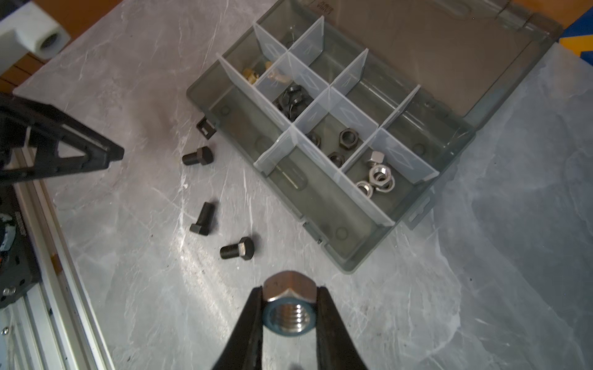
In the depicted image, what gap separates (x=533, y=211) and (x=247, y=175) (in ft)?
1.128

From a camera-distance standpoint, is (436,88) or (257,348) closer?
(257,348)

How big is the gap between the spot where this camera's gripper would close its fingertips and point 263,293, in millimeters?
14

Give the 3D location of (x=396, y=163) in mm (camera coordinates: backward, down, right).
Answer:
(-252, -17, 129)

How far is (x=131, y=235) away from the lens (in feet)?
1.002

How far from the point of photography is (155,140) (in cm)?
33.4

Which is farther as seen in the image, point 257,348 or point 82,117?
point 82,117

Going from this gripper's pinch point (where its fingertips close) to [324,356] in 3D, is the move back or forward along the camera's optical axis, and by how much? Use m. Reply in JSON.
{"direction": "back", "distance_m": 0.026}

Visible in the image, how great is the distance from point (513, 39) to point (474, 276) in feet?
0.973

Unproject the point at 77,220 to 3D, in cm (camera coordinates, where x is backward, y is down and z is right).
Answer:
(-32.5, 6.2, -33.3)

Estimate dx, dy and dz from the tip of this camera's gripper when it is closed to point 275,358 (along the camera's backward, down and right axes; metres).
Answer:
(-0.149, 0.146, -0.015)

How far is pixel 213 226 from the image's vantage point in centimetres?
28.9

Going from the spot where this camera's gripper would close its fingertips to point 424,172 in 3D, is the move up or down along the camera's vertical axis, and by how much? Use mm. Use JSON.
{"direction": "up", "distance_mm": 57}

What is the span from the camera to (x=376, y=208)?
20.5 centimetres

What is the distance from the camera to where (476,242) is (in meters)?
0.237

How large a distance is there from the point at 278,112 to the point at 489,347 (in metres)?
0.325

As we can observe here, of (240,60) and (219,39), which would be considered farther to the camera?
(219,39)

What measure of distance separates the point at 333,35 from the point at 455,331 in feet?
1.170

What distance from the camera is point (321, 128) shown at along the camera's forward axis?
29.2cm

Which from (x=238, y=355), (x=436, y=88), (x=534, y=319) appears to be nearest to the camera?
(x=238, y=355)

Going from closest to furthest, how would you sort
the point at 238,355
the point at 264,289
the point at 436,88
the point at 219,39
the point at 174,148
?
the point at 238,355 < the point at 264,289 < the point at 436,88 < the point at 174,148 < the point at 219,39

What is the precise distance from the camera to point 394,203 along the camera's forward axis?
25.7 centimetres

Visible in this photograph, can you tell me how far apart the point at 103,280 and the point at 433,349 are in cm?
42.9

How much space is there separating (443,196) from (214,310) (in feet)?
1.033

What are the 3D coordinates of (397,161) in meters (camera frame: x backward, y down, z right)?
(-0.247, -0.019, 0.127)

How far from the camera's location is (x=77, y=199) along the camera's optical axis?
334 mm

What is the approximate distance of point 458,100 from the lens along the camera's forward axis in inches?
10.74
